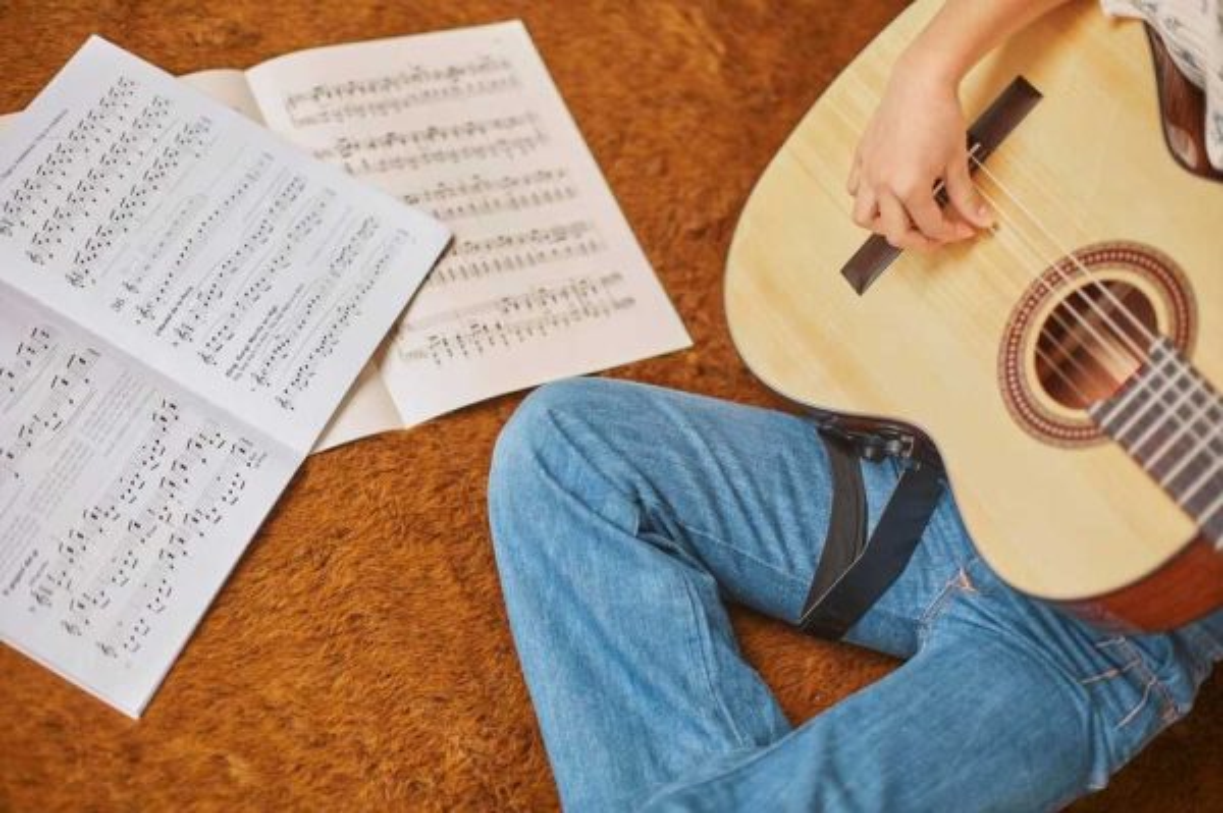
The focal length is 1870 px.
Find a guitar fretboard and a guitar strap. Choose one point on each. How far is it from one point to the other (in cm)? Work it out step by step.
Guitar fretboard: at (1173, 432), depth ≈ 106.8 cm
Guitar strap: at (859, 553), depth ≈ 125.4 cm
Difference across the image ≈ 17.6 cm
Depth difference = 125.4 - 106.8 = 18.6 cm
Distance = sqrt(difference across the image^2 + depth difference^2) = sqrt(17.6^2 + 18.6^2) = 25.6 cm
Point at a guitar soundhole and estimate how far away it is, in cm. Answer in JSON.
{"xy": [1087, 335], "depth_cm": 114.8}
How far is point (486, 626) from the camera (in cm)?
135.4
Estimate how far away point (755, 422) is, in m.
1.319
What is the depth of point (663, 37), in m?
1.677
